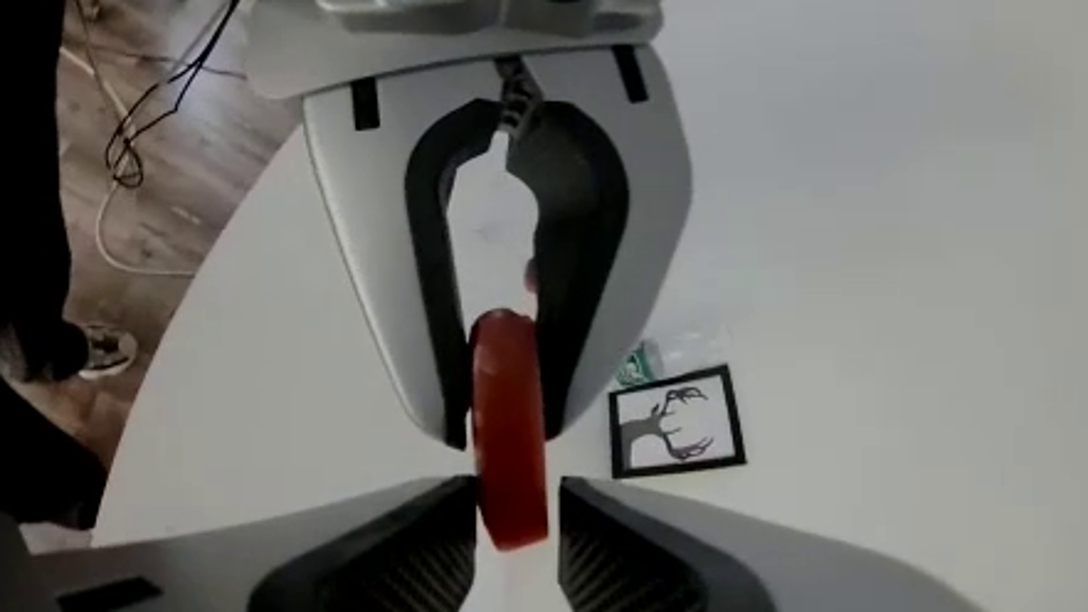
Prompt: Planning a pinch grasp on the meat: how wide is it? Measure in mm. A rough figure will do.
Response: 17 millimeters

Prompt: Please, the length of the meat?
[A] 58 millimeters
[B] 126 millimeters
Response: [A] 58 millimeters

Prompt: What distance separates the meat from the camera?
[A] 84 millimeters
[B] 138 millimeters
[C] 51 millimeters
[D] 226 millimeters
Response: [A] 84 millimeters

